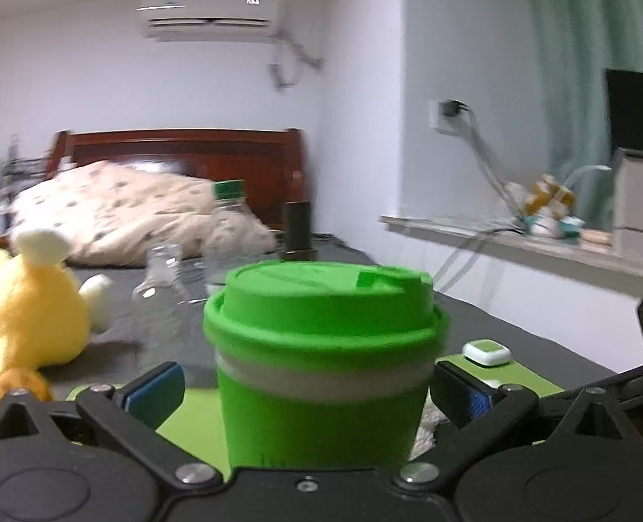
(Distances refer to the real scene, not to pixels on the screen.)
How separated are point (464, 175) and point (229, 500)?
3.848 ft

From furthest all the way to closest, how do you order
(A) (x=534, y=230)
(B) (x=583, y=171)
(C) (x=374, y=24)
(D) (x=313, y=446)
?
1. (C) (x=374, y=24)
2. (B) (x=583, y=171)
3. (A) (x=534, y=230)
4. (D) (x=313, y=446)

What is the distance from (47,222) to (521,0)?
1.82 meters

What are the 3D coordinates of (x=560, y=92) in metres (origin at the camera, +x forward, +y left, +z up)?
(1.050, -0.846, 0.598)

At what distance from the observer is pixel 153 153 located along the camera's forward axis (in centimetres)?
187.2

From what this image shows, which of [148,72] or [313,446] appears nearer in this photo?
[313,446]

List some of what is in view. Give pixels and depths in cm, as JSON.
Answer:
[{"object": "green cup", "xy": [321, 360], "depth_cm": 8.2}]

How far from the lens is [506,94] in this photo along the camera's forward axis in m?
1.08

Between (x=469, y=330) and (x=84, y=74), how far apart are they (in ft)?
7.68

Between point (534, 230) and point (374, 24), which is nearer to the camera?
point (534, 230)

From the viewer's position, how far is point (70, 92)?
1721 millimetres

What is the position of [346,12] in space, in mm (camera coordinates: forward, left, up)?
(1518, -128, 1181)

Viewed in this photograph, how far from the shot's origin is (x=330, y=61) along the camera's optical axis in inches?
71.13

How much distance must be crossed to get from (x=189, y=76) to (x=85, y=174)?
1045 mm

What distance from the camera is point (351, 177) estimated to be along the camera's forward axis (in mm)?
1516

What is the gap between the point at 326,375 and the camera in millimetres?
83

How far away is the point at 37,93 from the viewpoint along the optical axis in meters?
1.65

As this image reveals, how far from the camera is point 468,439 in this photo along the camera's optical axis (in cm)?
7.0
